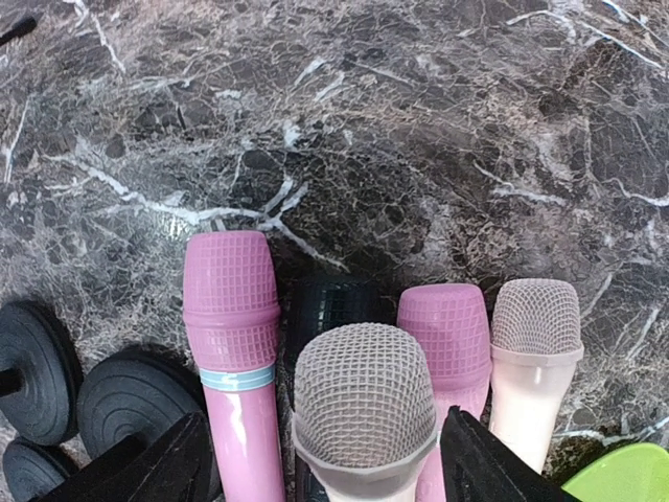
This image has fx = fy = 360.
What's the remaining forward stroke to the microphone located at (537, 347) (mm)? 38
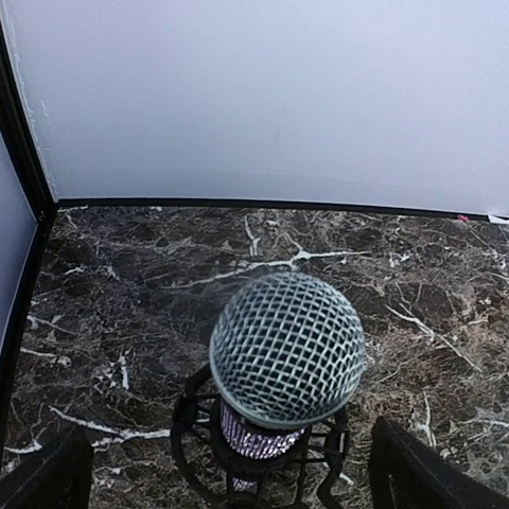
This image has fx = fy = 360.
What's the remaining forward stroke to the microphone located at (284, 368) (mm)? 13
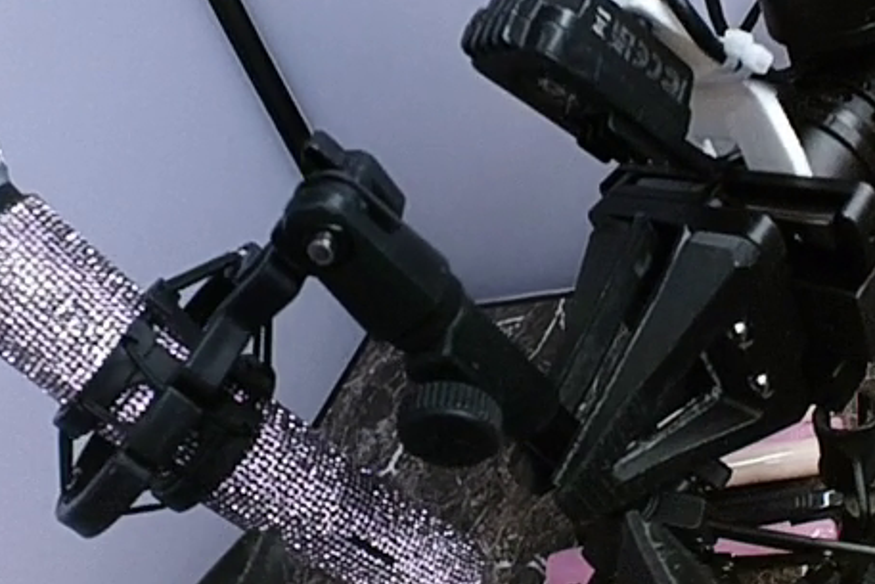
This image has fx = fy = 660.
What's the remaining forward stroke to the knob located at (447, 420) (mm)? 35
